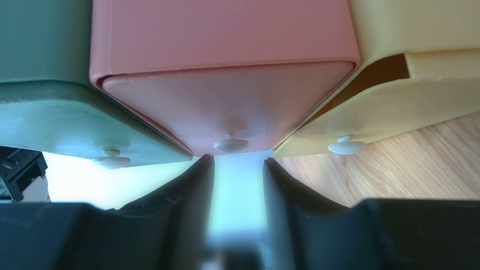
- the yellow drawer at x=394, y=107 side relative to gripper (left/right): right
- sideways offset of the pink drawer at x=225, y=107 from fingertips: 0.3 cm to the left
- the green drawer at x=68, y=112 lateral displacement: 4.8 cm to the left
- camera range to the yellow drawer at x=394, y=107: 8.5 cm
